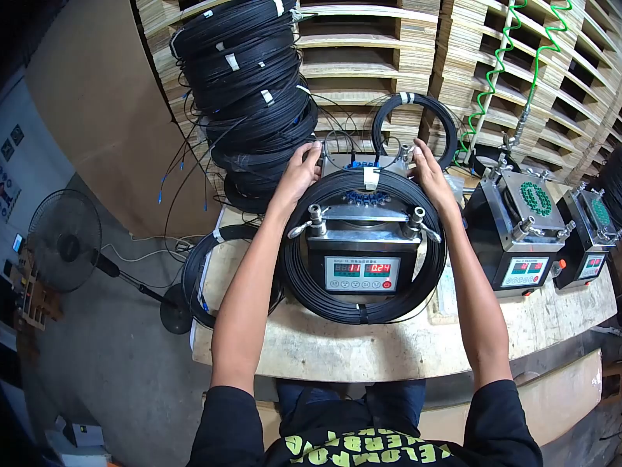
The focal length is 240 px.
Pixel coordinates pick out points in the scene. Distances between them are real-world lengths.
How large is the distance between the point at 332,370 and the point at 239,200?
1.946ft

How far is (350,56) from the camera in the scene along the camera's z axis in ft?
2.40

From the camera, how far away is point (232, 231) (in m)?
0.74

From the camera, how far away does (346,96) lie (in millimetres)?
761

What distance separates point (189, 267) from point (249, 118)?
0.45 m

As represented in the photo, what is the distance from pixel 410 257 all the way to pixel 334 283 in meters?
0.16

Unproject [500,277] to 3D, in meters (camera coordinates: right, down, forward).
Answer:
(0.450, 0.106, 0.432)

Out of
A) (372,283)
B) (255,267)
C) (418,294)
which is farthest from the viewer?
(372,283)

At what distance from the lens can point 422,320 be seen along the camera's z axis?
0.54 m

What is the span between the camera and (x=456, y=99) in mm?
658

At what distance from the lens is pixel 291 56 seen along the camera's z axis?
0.48 m

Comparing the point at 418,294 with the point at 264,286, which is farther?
the point at 418,294

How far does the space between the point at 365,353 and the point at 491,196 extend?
0.50 metres

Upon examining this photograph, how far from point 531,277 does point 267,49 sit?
0.85 meters

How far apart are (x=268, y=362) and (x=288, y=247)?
0.32 m

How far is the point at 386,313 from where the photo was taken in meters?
0.45

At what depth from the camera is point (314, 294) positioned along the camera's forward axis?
1.486ft

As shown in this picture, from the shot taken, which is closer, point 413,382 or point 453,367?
point 453,367

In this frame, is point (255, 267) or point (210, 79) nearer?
point (255, 267)

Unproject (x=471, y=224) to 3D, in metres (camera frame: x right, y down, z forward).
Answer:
(0.481, -0.030, 0.602)

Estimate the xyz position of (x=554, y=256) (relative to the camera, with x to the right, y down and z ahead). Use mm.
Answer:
(655, 61, 385)

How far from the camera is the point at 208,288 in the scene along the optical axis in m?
0.65

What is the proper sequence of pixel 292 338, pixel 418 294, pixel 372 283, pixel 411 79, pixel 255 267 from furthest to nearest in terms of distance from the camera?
pixel 411 79 > pixel 292 338 > pixel 372 283 > pixel 418 294 > pixel 255 267
